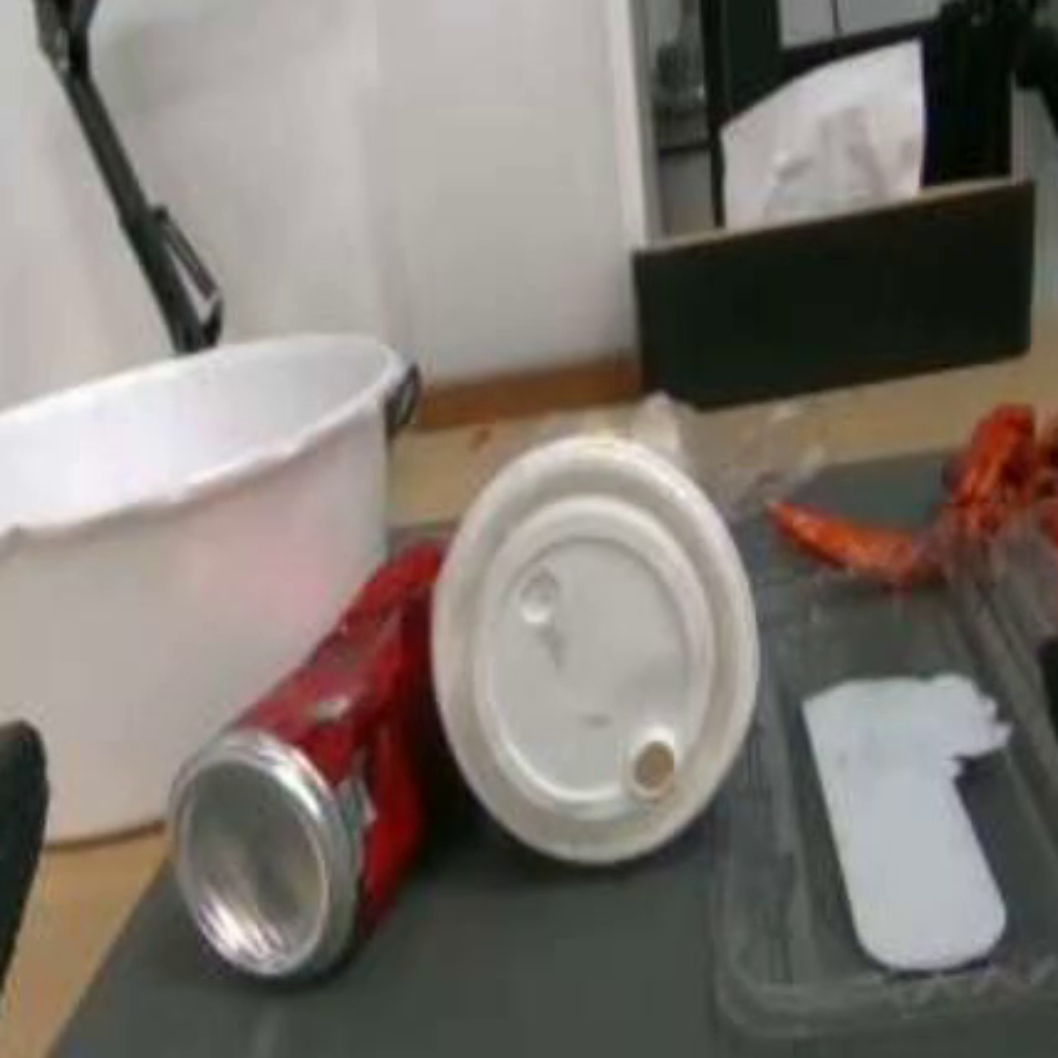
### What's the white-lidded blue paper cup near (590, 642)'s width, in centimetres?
8.9 centimetres

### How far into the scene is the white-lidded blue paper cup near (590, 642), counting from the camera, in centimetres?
33.0 centimetres

